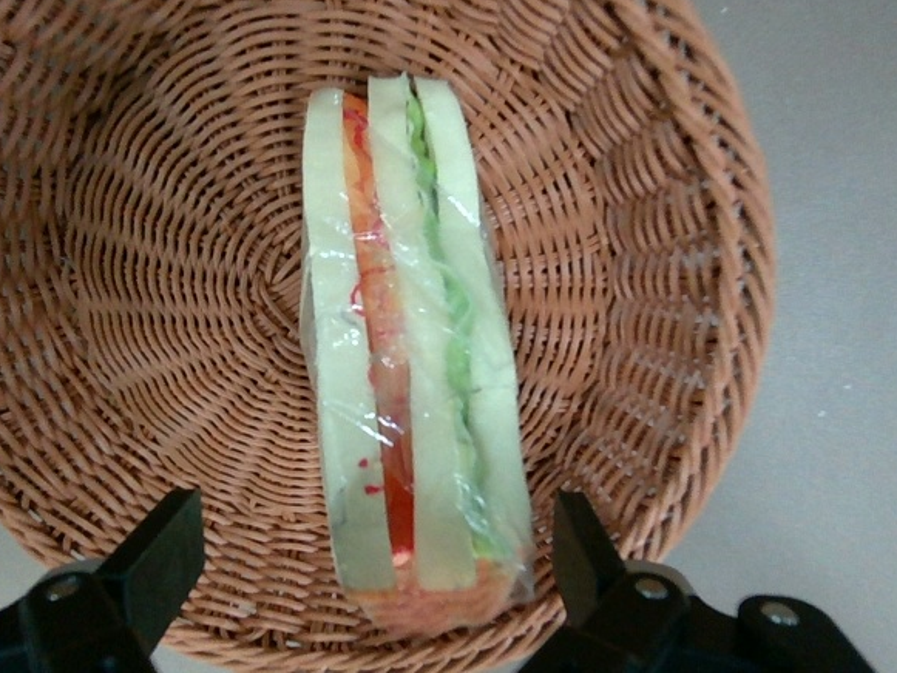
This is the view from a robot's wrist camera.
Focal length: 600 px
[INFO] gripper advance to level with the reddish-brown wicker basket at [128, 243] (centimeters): 8
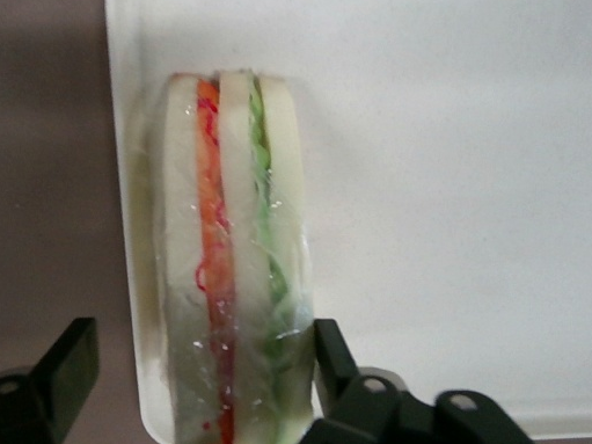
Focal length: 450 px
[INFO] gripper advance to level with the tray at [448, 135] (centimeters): 6
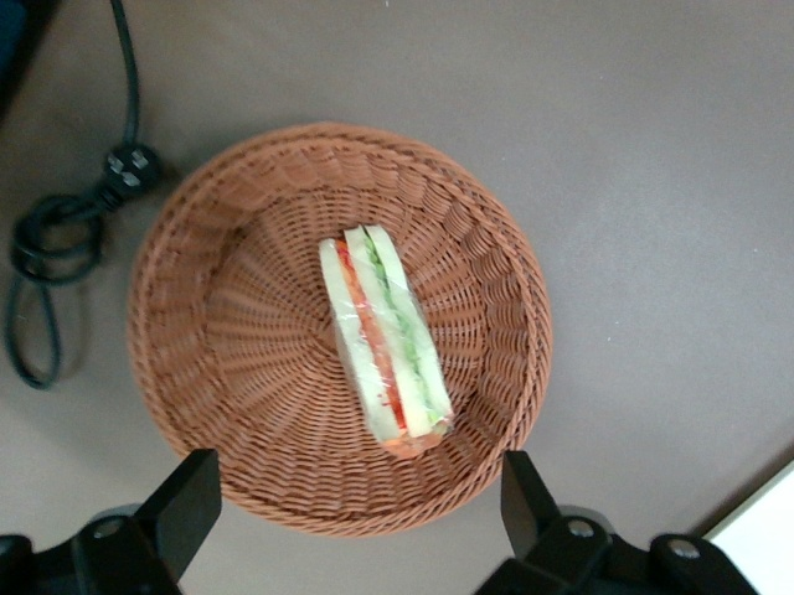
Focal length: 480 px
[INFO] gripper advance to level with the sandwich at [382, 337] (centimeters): 13
